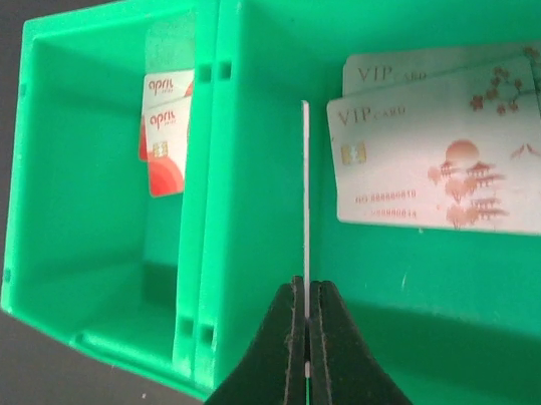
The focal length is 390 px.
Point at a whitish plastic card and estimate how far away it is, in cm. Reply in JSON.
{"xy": [443, 151], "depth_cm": 16.7}
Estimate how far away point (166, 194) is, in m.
0.231
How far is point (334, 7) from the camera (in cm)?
13.4
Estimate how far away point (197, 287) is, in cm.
13.3
